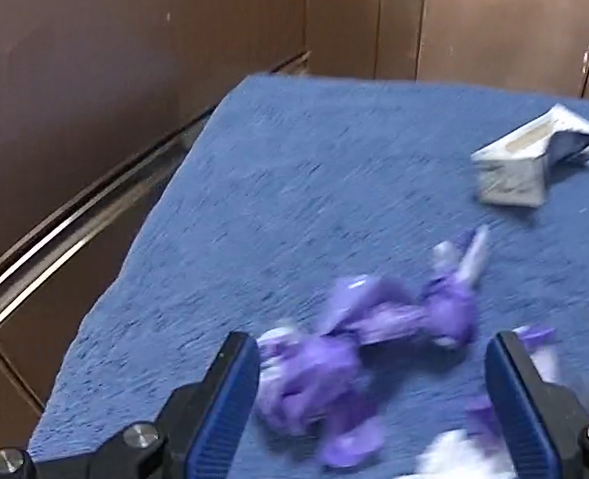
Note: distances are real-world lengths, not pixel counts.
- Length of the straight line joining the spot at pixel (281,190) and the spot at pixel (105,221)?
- Around 20.3 centimeters
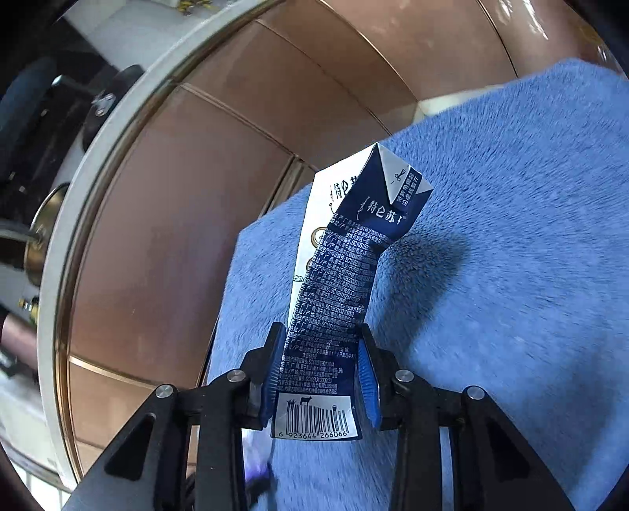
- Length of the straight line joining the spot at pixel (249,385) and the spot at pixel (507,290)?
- Around 11.8 centimeters
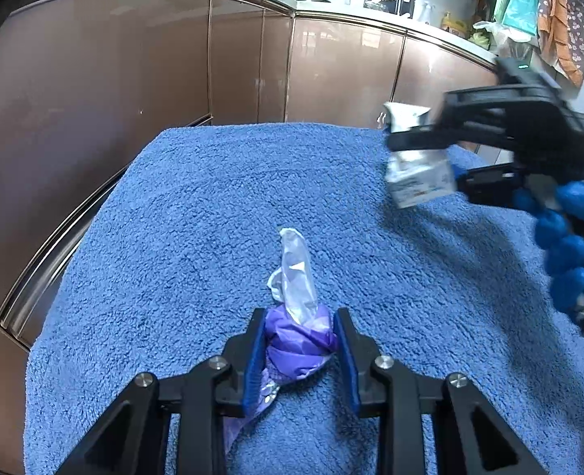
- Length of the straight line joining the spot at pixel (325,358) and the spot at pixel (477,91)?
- Around 16.6 centimeters
